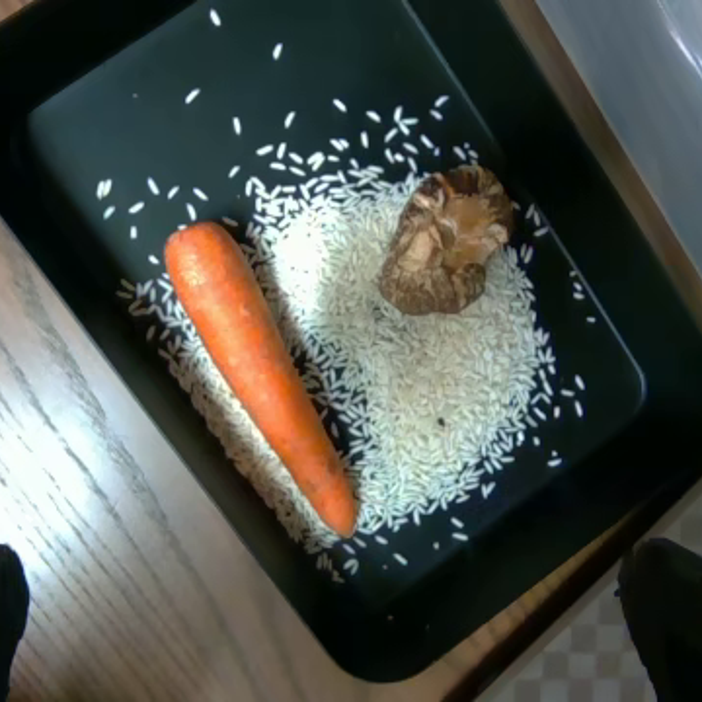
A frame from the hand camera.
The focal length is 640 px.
Moving sideways at a steady speed, the carrot would exit the picture slowest by heading which way, left or right? Right.
Suppose a hand presses on the camera-view left side of the carrot and shoves it sideways; will the carrot go away from the gripper or toward the gripper? Toward the gripper.
